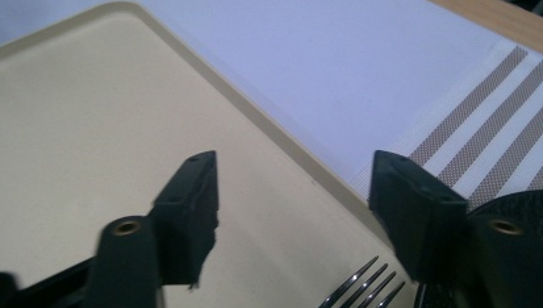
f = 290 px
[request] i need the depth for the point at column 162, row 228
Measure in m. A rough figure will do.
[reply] Looks like 0.07 metres.
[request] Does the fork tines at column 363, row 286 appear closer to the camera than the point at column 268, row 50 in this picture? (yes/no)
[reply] yes
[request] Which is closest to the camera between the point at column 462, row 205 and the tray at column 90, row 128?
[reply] The point at column 462, row 205 is closer.
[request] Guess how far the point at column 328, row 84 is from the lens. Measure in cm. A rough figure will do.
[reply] 25 centimetres from the camera.
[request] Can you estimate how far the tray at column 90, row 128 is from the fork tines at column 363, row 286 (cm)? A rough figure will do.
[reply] Best guess: 22 centimetres.
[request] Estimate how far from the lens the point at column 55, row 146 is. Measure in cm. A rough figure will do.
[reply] It's about 21 centimetres away.
